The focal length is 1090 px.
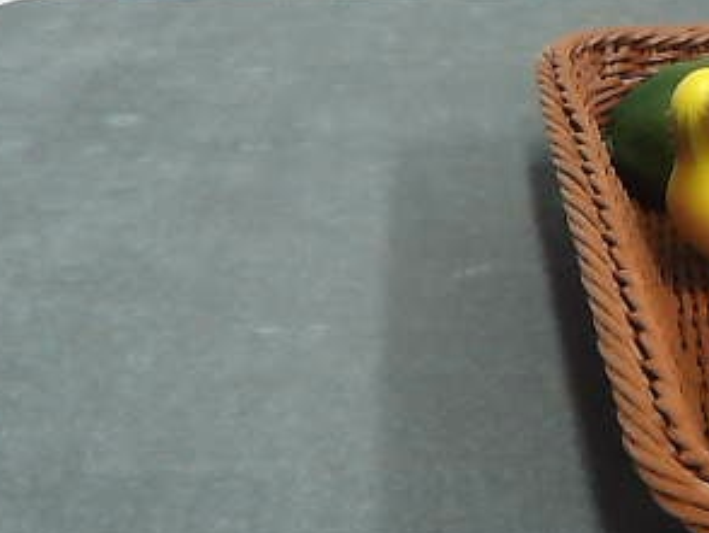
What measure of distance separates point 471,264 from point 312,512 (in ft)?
0.467

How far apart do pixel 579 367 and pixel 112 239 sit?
19.4cm

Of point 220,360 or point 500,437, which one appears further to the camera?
point 220,360

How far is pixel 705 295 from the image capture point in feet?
1.197

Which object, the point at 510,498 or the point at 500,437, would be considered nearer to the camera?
the point at 510,498

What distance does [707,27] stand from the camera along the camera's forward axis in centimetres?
44.0

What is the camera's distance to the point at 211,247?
43.0cm

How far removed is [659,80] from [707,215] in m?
0.096

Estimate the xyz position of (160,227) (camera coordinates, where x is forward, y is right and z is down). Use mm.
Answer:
(444, -78, -15)

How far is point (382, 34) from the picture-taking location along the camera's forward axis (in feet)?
2.121

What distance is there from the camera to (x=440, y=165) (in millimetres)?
485

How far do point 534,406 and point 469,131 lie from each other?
21.1 centimetres

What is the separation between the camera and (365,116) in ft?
1.762

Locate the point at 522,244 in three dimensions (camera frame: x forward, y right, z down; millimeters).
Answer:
(419, 65, -8)

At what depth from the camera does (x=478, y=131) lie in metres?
0.516

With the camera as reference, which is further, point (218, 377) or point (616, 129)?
point (616, 129)

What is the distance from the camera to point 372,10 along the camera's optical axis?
688 mm

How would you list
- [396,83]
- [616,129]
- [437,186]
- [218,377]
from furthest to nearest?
1. [396,83]
2. [437,186]
3. [616,129]
4. [218,377]

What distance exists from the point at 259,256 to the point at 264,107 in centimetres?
15.5

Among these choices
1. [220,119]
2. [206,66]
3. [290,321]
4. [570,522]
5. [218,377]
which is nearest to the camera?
[570,522]

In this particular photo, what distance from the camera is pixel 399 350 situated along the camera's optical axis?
36.4 cm

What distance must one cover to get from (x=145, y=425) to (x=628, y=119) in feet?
0.679

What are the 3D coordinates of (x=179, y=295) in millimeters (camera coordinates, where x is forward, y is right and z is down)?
(399, -63, 11)
